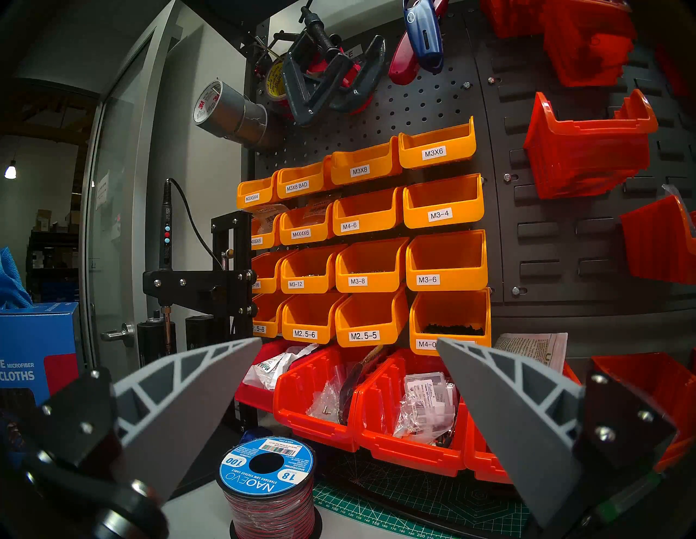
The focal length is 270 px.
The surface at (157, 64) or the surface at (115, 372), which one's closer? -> the surface at (157, 64)
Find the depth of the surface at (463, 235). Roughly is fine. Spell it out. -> thirty-four centimetres
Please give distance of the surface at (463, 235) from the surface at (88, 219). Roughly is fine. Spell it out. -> one hundred eighty-five centimetres
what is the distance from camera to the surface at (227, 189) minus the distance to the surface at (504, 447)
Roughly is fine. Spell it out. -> sixty-seven centimetres
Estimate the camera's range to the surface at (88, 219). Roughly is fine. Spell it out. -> one hundred twenty-three centimetres
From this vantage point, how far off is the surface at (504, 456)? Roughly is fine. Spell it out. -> seven centimetres
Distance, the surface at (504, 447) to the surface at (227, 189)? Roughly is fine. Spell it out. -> eighty-three centimetres
